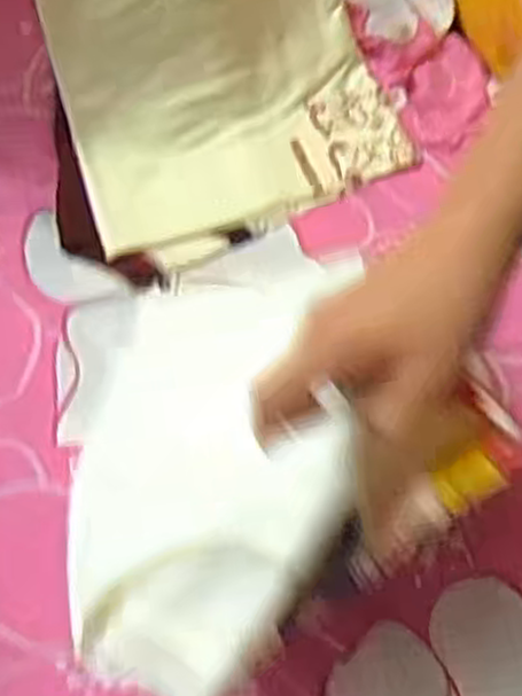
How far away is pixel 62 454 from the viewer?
0.587 m

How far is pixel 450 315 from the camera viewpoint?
14.90 inches

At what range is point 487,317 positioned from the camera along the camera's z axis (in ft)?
1.261

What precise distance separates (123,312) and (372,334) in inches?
11.62

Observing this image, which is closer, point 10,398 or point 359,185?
point 10,398

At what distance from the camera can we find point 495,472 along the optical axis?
1.289 ft

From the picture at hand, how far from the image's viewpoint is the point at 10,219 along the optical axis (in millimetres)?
675

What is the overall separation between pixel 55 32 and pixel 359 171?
25.5 centimetres

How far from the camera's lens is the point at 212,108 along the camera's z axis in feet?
2.314

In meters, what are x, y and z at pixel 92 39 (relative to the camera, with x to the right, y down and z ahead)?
(-0.130, -0.237, 0.661)

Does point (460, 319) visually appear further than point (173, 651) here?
No

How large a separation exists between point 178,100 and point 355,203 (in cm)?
16.6

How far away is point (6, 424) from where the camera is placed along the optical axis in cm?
60.0

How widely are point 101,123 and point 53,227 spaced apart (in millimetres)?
90

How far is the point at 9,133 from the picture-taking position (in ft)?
2.204

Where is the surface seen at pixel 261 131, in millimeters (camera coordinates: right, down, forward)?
(0, -180, 716)

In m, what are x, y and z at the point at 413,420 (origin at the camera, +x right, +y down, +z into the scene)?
(0.068, 0.032, 0.393)

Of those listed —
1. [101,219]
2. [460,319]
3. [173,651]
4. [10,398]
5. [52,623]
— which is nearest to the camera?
[460,319]

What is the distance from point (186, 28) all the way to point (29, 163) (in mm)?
163

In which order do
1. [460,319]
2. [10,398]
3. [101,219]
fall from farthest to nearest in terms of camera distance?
[101,219] → [10,398] → [460,319]

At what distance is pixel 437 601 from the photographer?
52.8cm

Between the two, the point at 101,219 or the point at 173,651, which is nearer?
the point at 173,651

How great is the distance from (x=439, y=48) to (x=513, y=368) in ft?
1.119
